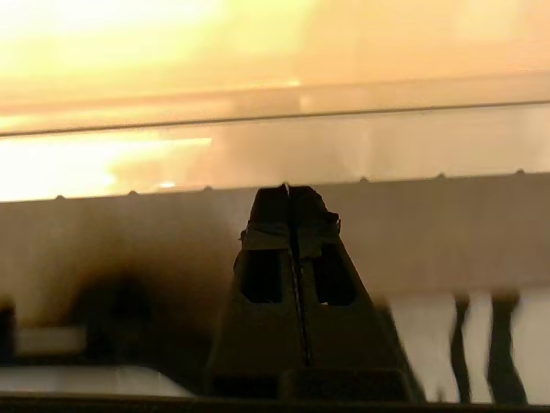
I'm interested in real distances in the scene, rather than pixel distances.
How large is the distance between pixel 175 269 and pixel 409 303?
1.159 ft

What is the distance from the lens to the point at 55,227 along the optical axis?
52.4 centimetres

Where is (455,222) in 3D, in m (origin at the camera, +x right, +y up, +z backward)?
(0.257, -0.023, -0.541)

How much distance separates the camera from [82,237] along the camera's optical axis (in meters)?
0.528

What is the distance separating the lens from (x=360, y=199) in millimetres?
531

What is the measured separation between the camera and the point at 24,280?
0.529m

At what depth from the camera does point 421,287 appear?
0.555 m

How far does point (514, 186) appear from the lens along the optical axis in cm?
53.6

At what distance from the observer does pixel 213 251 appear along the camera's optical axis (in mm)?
536

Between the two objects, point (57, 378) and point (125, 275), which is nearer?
point (57, 378)

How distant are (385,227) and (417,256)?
0.066m

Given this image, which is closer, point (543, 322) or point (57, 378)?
point (57, 378)

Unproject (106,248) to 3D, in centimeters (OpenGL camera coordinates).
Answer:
(-25.1, -6.2, -53.2)

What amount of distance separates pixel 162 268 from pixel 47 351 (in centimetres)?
21.3

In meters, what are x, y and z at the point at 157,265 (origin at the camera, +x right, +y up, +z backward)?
(-0.176, -0.087, -0.539)

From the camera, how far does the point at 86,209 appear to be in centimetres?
51.9

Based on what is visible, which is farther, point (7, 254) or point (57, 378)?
point (7, 254)

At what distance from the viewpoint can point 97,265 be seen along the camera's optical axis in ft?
1.755

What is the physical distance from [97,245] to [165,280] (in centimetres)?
11.4

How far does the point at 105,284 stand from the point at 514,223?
606 mm

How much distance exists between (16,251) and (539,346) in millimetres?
804
